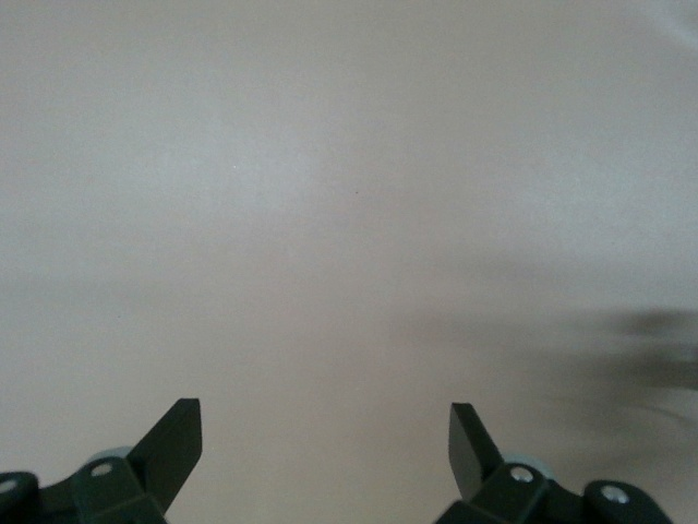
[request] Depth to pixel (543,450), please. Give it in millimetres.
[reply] 591 mm.
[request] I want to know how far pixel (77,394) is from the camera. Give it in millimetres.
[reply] 618 mm.
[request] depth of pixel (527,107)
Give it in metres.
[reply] 0.54 m.
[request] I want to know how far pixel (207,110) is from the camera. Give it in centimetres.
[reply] 56 cm.
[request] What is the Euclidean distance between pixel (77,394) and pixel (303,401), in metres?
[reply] 0.34 m.
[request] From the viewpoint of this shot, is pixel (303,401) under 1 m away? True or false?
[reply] True.
